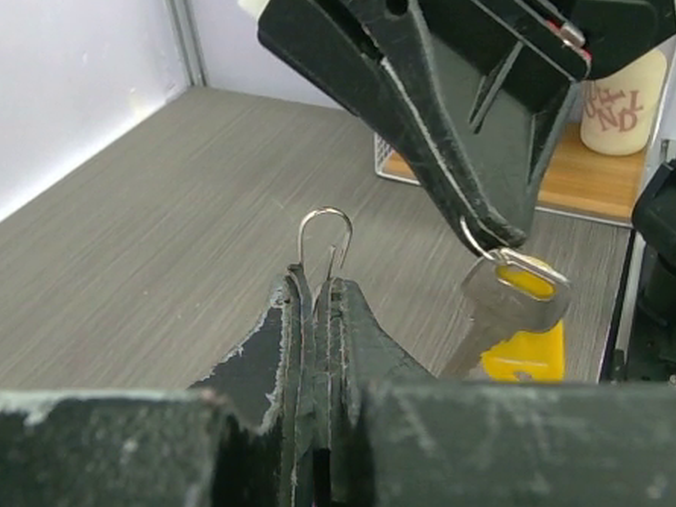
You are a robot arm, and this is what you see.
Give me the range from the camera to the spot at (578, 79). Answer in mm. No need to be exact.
About 191 mm.

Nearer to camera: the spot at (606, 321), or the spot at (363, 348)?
The spot at (363, 348).

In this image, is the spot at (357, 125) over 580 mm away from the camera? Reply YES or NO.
YES.

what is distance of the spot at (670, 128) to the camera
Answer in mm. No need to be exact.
About 735 mm.

